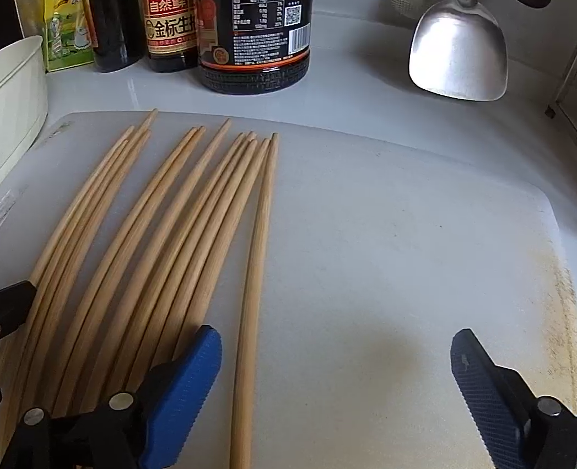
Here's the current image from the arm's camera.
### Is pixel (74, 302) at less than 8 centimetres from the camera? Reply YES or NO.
NO

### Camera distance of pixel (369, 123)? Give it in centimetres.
about 23.8 centimetres

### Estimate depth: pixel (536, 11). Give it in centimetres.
about 22.3 centimetres

